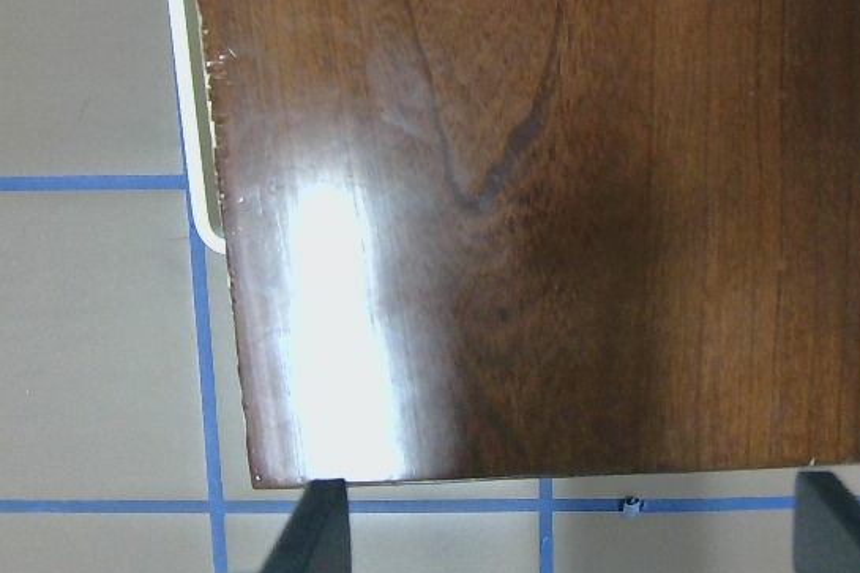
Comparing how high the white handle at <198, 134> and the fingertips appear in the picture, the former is higher.
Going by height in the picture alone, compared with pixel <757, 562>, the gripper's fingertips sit higher.
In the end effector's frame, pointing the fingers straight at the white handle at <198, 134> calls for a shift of 21.9 centimeters left and 8.2 centimeters up.
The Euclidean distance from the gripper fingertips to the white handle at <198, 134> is 40.4 centimeters.
